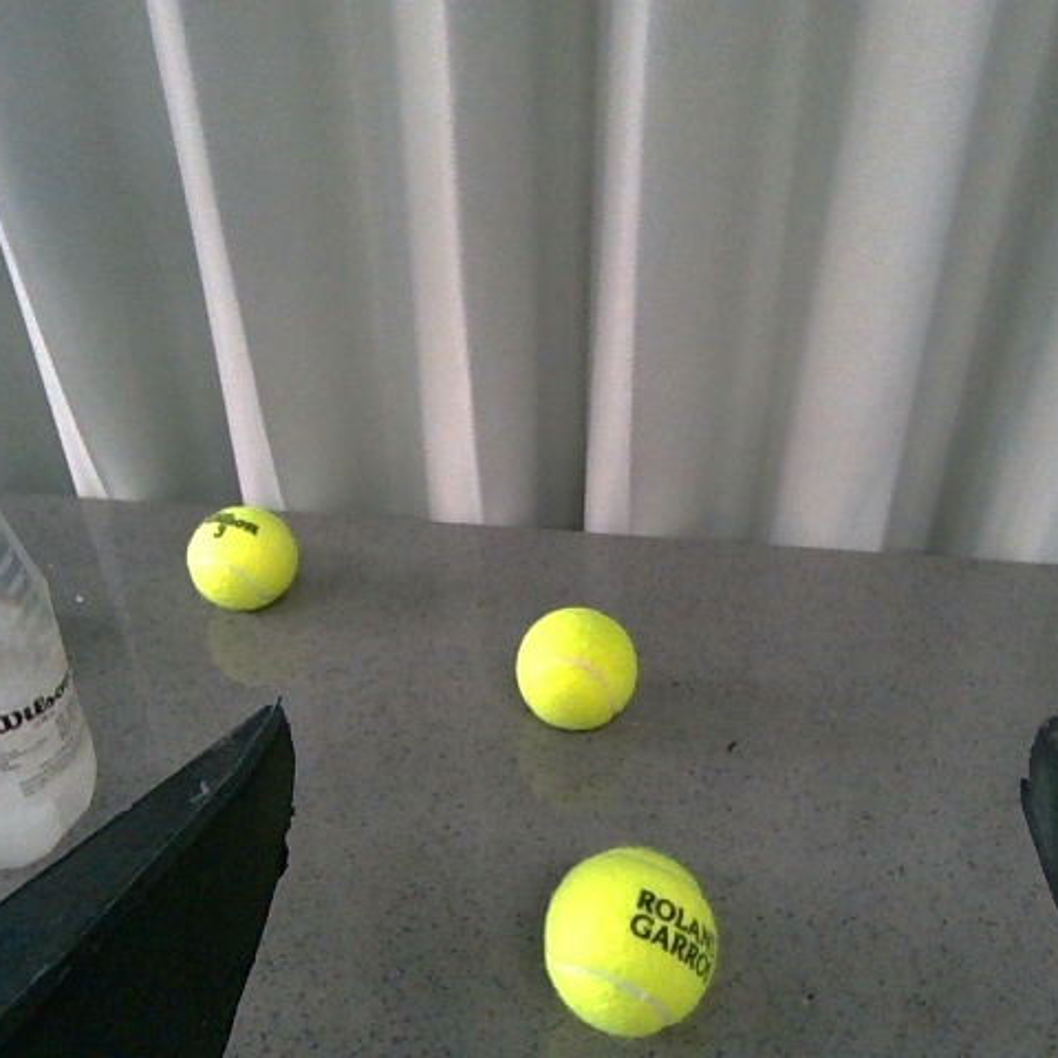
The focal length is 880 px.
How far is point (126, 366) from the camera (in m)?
0.677
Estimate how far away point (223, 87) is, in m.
0.543
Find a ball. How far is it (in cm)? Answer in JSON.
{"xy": [629, 926], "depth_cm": 31.2}
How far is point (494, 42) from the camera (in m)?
0.530
